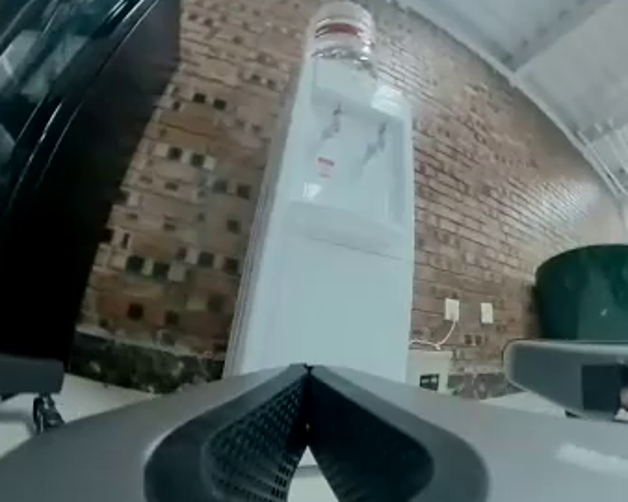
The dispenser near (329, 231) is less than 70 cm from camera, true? yes
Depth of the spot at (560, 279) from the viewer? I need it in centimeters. 119.6 cm
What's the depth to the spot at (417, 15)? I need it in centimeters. 154.4 cm
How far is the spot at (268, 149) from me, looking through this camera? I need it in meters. 0.888 m
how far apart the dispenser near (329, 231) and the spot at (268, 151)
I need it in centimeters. 54.5 cm
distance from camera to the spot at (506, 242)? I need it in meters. 1.339 m
